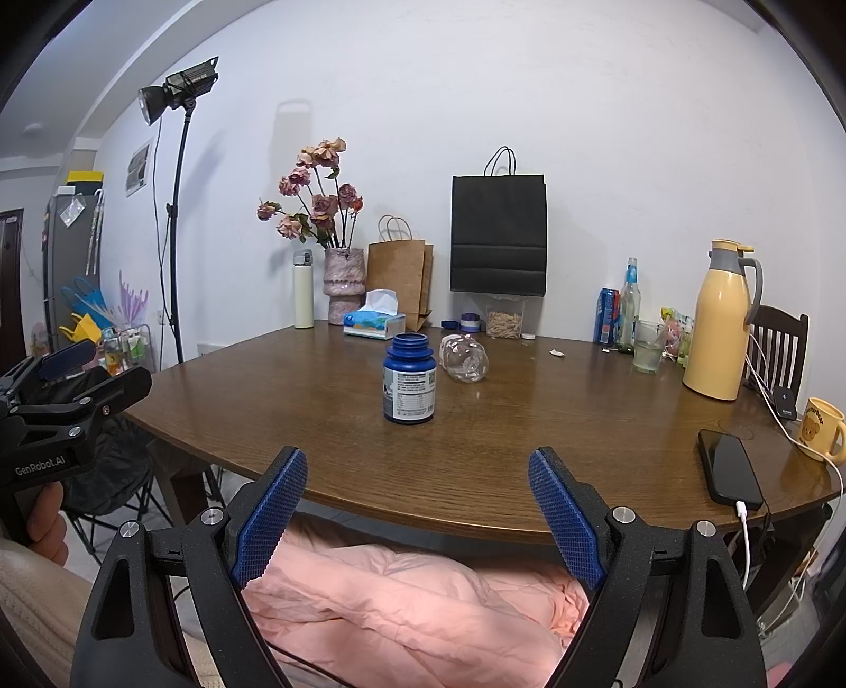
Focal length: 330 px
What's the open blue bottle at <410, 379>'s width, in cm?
6 centimeters

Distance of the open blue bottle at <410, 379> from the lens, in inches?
14 inches

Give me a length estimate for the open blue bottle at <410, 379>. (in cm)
11 centimeters

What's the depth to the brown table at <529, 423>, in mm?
384 millimeters

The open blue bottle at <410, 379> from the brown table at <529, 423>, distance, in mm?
160 millimeters

